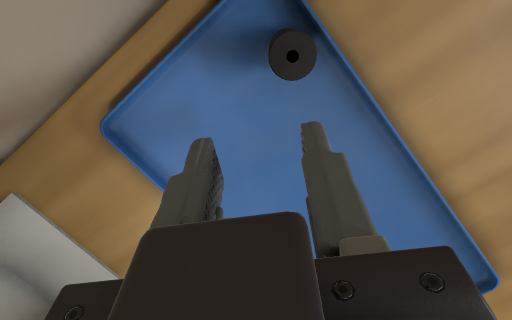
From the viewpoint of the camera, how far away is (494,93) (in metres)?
0.222

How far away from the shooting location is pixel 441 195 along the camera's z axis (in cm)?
24.0

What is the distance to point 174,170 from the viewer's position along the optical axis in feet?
0.832

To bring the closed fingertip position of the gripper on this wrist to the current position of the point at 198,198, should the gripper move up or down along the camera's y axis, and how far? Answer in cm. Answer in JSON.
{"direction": "down", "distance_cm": 1.8}

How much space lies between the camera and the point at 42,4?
10.8cm

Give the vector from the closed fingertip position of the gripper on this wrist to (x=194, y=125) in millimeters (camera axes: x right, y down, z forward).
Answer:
(-49, -23, 79)

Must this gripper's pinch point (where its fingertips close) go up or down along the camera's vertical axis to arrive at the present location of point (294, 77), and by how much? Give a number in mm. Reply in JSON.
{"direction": "up", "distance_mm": 42}

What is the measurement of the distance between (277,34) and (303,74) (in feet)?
0.097

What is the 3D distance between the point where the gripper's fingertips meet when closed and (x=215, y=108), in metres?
0.087

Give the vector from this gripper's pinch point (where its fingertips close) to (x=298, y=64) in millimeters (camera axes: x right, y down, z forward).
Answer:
(21, -48, 9)

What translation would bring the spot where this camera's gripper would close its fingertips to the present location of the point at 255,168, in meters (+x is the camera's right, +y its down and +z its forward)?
(-0.002, 0.010, 0.092)

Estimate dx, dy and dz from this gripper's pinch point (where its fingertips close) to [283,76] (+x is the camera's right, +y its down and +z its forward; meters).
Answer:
(0.013, -0.043, 0.012)

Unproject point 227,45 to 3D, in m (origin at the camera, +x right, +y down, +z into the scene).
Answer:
(-0.020, -0.079, 0.212)

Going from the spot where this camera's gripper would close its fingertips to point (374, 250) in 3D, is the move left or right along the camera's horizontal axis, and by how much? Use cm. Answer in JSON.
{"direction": "right", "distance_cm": 2.9}

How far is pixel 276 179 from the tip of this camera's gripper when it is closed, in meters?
0.098

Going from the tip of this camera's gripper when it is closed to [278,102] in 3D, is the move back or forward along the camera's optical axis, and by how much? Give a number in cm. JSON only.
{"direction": "forward", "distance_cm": 6.8}

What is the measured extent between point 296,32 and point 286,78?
0.078 ft

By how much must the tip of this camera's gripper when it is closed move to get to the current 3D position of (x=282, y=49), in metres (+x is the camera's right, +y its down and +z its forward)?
(0.012, -0.055, 0.006)

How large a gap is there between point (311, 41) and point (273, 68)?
0.94 inches

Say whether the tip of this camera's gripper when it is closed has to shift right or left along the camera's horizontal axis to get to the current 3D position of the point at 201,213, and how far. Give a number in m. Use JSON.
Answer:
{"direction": "left", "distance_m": 0.022}
